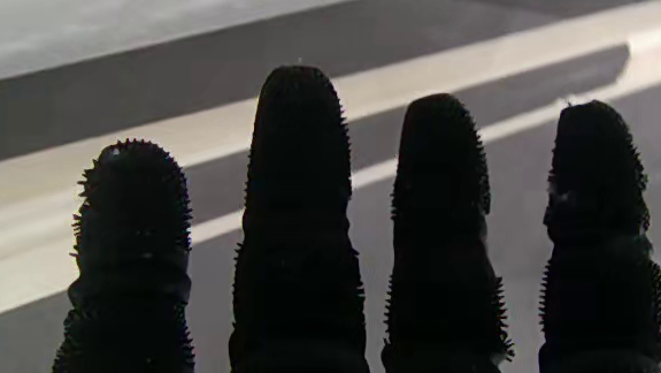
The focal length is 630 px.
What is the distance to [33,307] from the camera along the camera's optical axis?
0.483m

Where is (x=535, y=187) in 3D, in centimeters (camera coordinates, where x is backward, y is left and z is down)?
(-63.4, -21.4, 0.2)

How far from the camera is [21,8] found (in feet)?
1.187

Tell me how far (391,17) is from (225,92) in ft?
0.561

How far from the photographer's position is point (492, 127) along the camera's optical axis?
0.618 m

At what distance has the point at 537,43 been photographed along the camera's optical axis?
25.25 inches

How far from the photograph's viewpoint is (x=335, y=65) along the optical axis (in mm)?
564

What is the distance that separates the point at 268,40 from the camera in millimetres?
544

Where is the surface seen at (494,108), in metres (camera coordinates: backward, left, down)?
(-0.620, -0.168, -0.078)

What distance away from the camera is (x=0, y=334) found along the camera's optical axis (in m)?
0.476

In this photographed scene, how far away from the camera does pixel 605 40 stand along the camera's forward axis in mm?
674

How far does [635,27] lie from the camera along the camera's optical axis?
691 millimetres

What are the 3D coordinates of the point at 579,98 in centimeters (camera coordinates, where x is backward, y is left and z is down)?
(-65.9, -27.7, -9.6)
